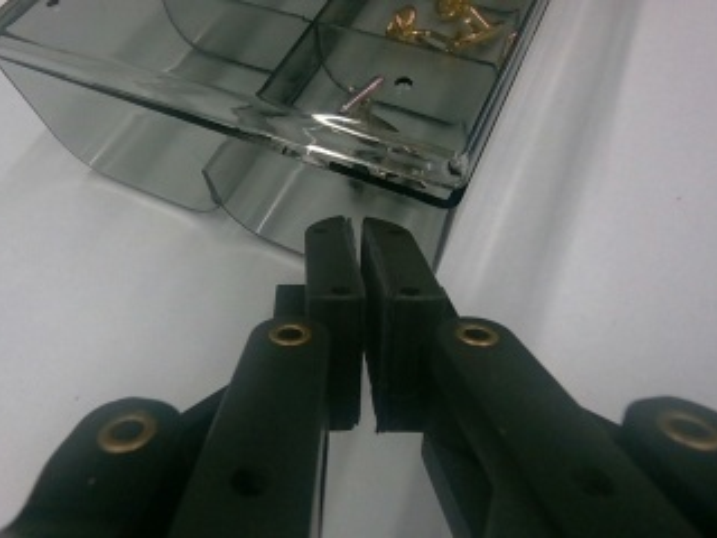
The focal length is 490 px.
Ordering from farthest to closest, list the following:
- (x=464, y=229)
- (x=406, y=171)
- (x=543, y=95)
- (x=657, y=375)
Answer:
(x=543, y=95), (x=464, y=229), (x=657, y=375), (x=406, y=171)

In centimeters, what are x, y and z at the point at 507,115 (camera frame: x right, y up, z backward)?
(4.7, 4.9, -15.9)

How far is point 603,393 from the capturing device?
0.385 ft

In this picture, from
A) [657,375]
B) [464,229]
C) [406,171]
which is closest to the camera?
[406,171]

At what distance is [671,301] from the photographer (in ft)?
0.42

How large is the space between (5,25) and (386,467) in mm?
145

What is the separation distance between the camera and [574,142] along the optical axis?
15.3 centimetres

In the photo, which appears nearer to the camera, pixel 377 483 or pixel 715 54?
pixel 377 483

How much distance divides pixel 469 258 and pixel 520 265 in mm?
13

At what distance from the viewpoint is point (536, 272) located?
13.3 centimetres

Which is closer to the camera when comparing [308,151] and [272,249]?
[308,151]

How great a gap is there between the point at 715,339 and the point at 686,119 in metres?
0.07

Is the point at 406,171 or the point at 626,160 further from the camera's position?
the point at 626,160

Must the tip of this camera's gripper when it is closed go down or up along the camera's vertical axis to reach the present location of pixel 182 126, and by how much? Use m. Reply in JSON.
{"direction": "up", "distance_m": 0.033}

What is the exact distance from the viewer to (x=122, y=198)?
148mm

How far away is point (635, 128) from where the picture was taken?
0.16 meters

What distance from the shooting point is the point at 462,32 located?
0.560 ft

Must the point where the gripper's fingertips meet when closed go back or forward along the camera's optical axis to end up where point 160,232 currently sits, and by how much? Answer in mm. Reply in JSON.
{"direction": "forward", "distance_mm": 29}

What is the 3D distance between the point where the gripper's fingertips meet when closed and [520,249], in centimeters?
5.0

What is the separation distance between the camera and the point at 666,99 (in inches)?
6.34

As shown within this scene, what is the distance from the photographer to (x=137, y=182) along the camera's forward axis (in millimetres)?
143

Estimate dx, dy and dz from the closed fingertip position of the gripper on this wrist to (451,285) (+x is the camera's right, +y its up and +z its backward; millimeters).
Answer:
(23, -2, -19)

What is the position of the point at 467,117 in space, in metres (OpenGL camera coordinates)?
(0.034, 0.048, -0.156)

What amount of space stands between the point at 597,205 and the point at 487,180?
3.1 centimetres

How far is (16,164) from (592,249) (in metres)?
0.18

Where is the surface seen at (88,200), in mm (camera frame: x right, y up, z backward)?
(-86, 22, -148)

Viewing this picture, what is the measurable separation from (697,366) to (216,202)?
0.415ft
